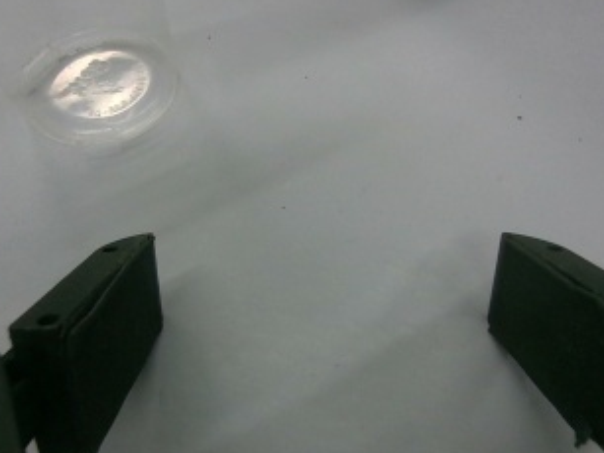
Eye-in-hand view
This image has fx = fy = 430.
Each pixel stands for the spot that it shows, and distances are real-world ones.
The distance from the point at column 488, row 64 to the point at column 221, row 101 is 94 mm.
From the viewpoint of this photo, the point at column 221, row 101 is 138 mm away.
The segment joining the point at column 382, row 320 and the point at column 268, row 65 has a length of 94 mm.
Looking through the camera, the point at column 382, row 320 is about 104 mm away.
